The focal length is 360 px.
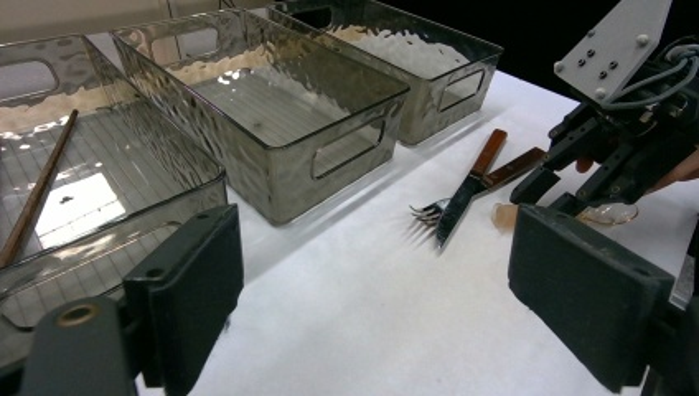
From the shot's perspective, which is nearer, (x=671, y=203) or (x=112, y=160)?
(x=112, y=160)

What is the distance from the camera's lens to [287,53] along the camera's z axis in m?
0.415

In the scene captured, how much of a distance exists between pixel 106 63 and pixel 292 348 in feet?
0.935

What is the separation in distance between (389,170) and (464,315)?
6.18 inches

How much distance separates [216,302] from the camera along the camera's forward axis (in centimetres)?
8.1

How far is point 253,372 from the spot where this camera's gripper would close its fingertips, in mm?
141

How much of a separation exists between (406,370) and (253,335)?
9.4cm

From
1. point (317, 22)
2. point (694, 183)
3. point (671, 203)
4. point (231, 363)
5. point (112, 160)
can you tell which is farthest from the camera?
point (317, 22)

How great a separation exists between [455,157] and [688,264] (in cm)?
21.2

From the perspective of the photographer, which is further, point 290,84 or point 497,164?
point 290,84

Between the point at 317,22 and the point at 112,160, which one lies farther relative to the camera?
the point at 317,22

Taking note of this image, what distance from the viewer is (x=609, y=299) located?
68 mm

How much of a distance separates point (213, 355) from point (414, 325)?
0.124 meters

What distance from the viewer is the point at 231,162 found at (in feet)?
0.926

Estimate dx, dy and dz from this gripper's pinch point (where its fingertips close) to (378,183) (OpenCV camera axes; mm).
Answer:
(17, -21, 219)

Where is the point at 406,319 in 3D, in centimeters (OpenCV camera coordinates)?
(3.7, 7.9, 23.4)

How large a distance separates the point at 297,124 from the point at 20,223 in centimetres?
24.4

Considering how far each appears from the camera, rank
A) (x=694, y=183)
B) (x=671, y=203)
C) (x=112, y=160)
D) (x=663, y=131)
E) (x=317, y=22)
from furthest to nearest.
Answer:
(x=317, y=22) → (x=694, y=183) → (x=671, y=203) → (x=112, y=160) → (x=663, y=131)

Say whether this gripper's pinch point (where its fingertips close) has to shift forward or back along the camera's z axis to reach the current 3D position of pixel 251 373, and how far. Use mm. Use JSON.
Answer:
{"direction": "forward", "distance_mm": 87}

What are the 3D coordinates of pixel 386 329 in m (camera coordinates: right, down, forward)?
(0.024, 0.083, 0.228)

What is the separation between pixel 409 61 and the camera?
0.508m

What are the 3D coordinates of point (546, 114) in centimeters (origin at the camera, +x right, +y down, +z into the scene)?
(25.8, -11.0, 46.7)

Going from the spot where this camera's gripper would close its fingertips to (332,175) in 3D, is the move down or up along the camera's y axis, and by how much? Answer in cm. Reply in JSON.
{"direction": "up", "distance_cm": 2.6}

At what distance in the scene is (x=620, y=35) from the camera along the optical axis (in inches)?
8.87

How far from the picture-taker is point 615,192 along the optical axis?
0.248 metres

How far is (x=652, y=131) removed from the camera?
0.237 metres

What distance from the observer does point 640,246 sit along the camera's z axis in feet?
1.001
